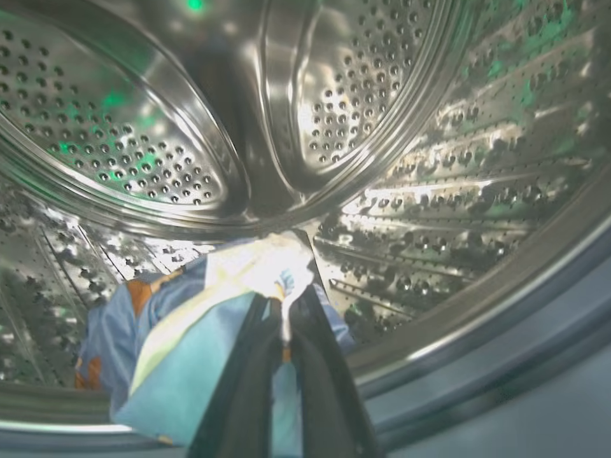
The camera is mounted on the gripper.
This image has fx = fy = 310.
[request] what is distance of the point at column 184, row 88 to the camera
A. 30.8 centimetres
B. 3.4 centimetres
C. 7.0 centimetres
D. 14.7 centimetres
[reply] A
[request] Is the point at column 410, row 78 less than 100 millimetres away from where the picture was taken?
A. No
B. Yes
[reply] A
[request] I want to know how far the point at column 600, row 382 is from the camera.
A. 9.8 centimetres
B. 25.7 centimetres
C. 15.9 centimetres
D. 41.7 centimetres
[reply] A
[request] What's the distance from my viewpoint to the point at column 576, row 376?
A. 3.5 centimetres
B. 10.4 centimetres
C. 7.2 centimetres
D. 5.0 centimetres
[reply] B
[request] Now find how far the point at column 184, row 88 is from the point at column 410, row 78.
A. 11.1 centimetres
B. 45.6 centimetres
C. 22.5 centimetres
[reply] C
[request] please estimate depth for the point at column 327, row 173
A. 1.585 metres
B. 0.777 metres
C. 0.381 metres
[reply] C
